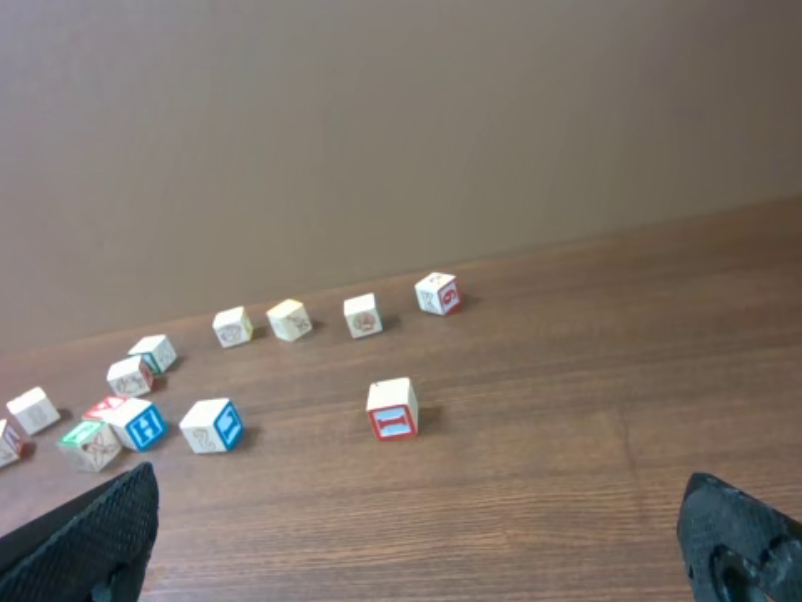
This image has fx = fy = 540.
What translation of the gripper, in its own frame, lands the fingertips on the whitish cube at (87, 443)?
Left by 26.7 cm, down by 21.2 cm and forward by 27.0 cm.
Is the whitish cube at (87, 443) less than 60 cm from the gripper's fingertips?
Yes.
